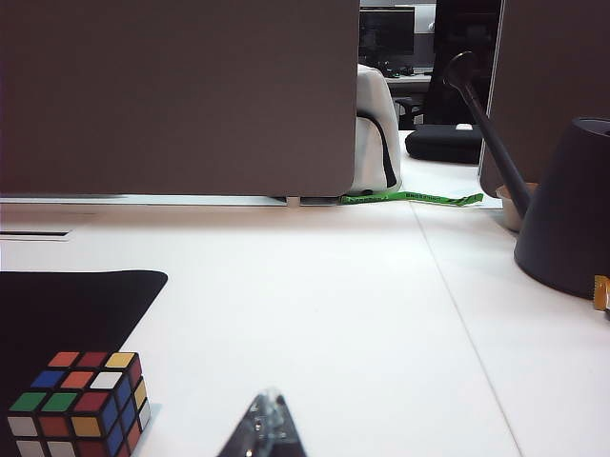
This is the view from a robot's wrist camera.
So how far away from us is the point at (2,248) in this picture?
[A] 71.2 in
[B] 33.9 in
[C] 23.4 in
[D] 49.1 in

C

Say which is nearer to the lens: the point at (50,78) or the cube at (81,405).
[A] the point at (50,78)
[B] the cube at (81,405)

B

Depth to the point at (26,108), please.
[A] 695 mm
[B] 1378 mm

A

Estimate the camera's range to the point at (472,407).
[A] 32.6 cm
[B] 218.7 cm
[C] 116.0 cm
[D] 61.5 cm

A

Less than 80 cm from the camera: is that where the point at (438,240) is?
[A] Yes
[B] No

A

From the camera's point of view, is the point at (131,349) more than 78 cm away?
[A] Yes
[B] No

B

